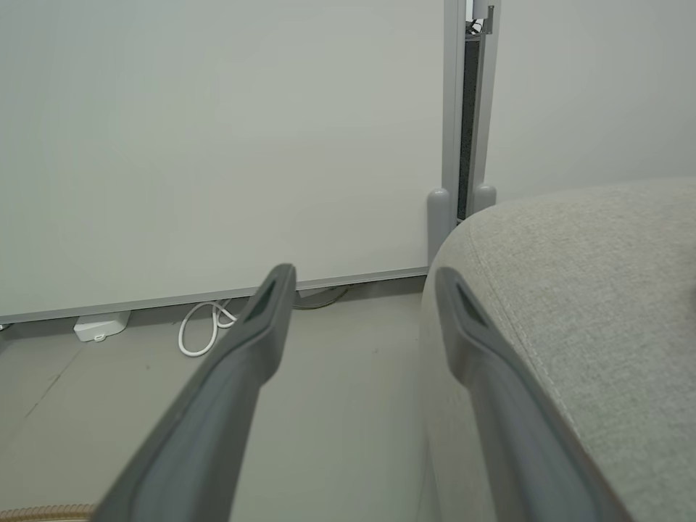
Operator: What depth does the camera see the spot at (555, 143) at in centimetres? Answer in a sentence.
Robot: Along the camera's viewing axis, the spot at (555, 143) is 57.3 cm out.
Operator: What's the additional depth of the spot at (497, 143) compared with the spot at (136, 25) in centimetres? Answer in a sentence.
Robot: The difference in camera distance, the spot at (497, 143) minus the spot at (136, 25), is 9.9 cm.
Operator: Find the distance between the spot at (599, 125) and the camera. Give it in centimetres. Answer in a sentence.
Robot: The camera depth at the spot at (599, 125) is 55.5 cm.
Operator: Estimate the real-world distance between the spot at (209, 54) and the spot at (599, 125). Give it in centimetres. Answer in a sentence.
Robot: Measured in 3D, the distance from the spot at (209, 54) to the spot at (599, 125) is 61.3 cm.
Operator: Estimate the camera's range to the spot at (557, 78). Give it in centimetres. Answer in a sentence.
Robot: Seen from the camera, the spot at (557, 78) lies at a depth of 51.5 cm.
Operator: How much is the distance from the spot at (497, 143) to the spot at (557, 78) in centimetres? Reply in plain English.
Robot: Straight-line distance, the spot at (497, 143) to the spot at (557, 78): 12.5 cm.
Operator: So how much further back is the spot at (74, 201) than the spot at (209, 54), then in centimetres? Answer in a sentence.
Robot: Measured from the camera, the spot at (74, 201) sits behind the spot at (209, 54) by 11.7 cm.
Operator: How much is the distance from the spot at (74, 201) to the spot at (136, 25) in centimetres? Answer in a sentence.
Robot: The real-world distance between the spot at (74, 201) and the spot at (136, 25) is approximately 31.2 cm.
